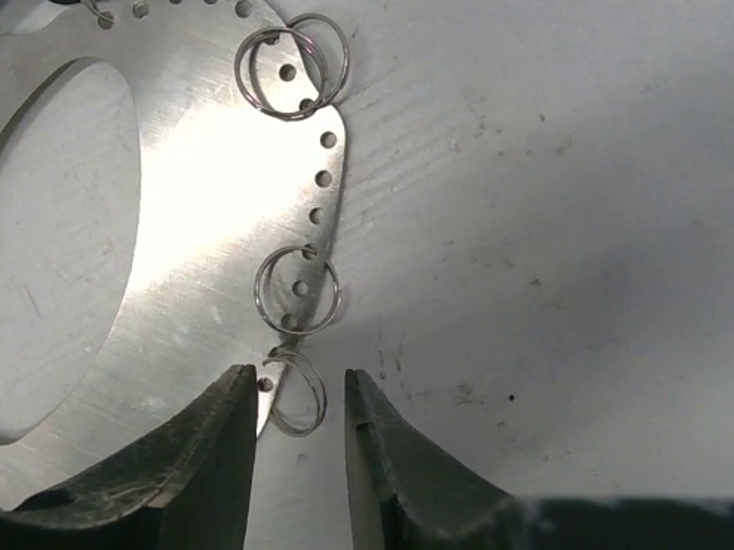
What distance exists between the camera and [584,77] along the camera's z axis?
0.520 feet

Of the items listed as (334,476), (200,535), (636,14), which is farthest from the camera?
(334,476)

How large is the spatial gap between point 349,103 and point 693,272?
94 millimetres

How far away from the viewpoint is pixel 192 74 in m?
0.165

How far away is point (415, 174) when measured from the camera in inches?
6.48

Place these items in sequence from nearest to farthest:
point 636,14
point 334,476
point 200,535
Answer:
point 200,535 < point 636,14 < point 334,476

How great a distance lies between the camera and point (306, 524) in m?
0.178

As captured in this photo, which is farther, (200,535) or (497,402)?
(497,402)

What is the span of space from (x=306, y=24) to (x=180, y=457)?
0.383ft

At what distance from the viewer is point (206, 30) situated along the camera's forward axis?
6.44 inches

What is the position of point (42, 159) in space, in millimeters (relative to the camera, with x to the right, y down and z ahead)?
(-91, -32, 174)

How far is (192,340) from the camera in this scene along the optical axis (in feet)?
0.569

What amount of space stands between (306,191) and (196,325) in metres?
0.048

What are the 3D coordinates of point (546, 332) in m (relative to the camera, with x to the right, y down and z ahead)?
(0.045, 0.015, 0.166)

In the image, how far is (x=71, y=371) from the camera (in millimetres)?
180

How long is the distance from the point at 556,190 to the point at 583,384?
5.0cm

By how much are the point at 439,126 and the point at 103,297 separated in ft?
0.338

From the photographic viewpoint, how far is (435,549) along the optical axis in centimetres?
4.3

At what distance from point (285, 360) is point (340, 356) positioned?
0.015m

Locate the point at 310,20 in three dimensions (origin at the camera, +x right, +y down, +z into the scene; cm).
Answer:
(-1.4, -6.4, 16.3)

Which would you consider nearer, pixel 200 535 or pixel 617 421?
pixel 200 535

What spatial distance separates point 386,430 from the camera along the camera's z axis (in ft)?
0.331

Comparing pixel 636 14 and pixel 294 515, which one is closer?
pixel 636 14
